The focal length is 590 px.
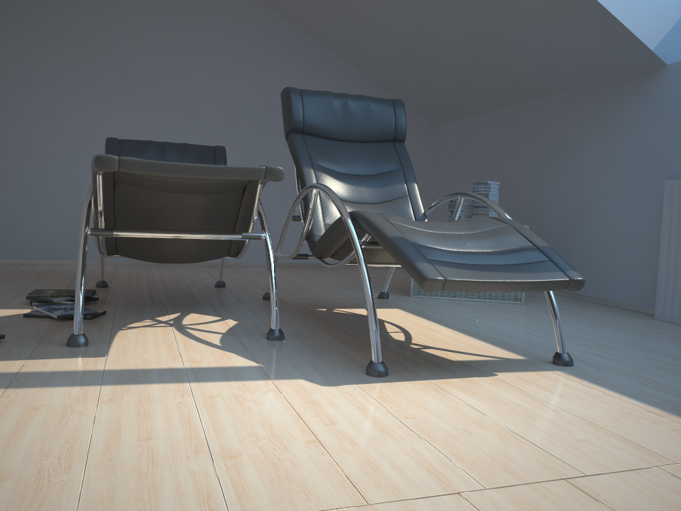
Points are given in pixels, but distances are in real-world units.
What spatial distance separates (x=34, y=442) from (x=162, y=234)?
4.31ft

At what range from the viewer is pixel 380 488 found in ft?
3.76

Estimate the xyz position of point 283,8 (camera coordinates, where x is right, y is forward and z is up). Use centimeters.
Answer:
(-52, 544, 228)

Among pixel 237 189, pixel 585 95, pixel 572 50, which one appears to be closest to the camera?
pixel 237 189

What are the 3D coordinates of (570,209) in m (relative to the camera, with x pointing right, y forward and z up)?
(1.67, 4.29, 0.33)

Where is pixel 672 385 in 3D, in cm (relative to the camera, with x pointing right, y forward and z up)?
(112, 199, -44)

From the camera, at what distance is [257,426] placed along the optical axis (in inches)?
57.2

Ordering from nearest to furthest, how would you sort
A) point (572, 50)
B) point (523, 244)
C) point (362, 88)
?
point (523, 244) < point (572, 50) < point (362, 88)

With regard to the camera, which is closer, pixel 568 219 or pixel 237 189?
pixel 237 189

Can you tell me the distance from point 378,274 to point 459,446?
4.08 meters

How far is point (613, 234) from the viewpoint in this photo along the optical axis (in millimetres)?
3894

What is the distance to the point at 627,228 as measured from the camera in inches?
149

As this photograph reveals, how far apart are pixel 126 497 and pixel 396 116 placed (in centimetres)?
282

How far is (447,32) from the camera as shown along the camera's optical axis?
442 cm

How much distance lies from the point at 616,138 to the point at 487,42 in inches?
45.0

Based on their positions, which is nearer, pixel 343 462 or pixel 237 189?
pixel 343 462

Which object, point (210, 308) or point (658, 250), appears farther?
point (658, 250)

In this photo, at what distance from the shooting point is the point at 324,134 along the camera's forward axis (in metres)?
3.36

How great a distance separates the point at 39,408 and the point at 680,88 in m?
3.62

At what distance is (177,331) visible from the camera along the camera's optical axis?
8.35ft

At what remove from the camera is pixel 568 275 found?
202cm

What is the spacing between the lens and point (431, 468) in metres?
1.25

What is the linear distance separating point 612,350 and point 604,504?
1.53m
